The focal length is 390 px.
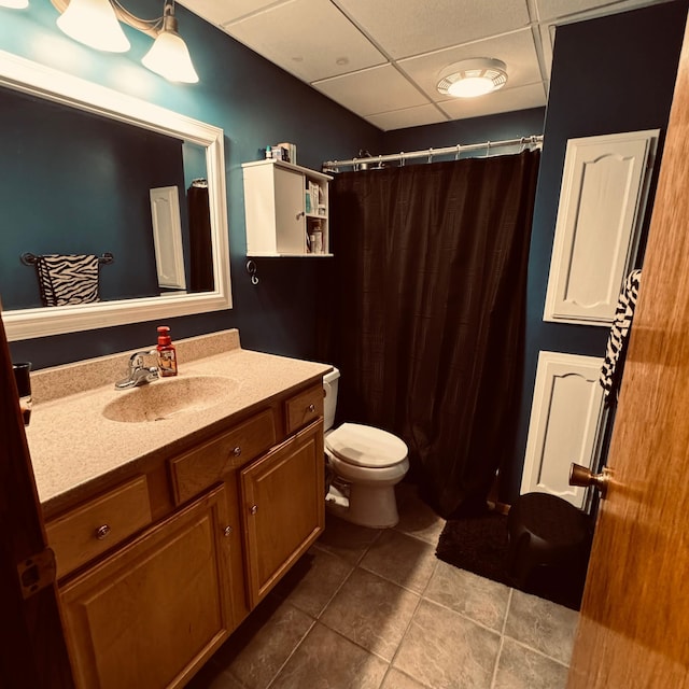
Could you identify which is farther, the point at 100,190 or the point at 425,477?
the point at 425,477

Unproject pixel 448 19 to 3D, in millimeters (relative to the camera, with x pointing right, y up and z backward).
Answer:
(419, 1309, -1555)

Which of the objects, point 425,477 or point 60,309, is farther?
point 425,477

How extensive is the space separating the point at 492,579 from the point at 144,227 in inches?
80.3

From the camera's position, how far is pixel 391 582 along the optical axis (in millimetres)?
1652

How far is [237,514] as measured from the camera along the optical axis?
1245 mm

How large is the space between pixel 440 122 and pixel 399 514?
264 cm

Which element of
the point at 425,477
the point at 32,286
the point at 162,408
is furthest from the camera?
the point at 425,477

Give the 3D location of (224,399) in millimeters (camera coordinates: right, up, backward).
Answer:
(-391, -181, -1256)

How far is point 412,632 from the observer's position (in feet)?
4.71

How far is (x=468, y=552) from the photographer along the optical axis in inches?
70.7

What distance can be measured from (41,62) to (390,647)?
221 centimetres

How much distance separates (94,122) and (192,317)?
760 mm

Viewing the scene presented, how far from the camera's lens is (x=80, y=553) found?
32.8 inches

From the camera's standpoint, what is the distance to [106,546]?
0.88 m

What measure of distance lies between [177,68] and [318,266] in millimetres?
1215

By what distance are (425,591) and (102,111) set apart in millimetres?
2176

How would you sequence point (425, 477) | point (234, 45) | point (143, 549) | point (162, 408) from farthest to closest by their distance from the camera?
point (425, 477) → point (234, 45) → point (162, 408) → point (143, 549)

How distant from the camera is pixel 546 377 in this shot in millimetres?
1805

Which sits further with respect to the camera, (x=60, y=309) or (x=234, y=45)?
(x=234, y=45)

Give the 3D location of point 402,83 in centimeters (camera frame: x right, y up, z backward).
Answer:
(32, 144, -212)

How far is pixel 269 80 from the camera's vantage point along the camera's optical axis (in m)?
1.89

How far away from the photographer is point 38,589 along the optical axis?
1.45 ft
